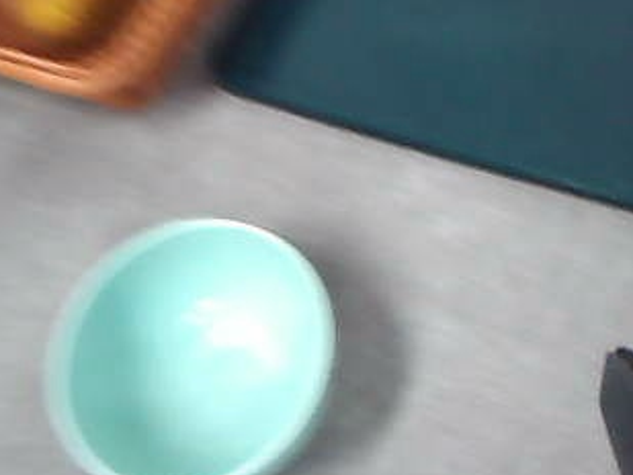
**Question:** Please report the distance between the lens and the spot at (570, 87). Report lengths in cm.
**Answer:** 46.1 cm

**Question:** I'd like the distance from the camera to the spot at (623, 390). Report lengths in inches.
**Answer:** 4.7 in

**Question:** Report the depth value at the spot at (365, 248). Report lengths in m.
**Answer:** 0.449 m

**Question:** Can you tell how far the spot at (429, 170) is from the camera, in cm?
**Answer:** 46.1 cm

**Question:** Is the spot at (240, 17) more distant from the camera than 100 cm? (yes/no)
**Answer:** no

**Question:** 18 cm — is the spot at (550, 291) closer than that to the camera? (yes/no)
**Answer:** no

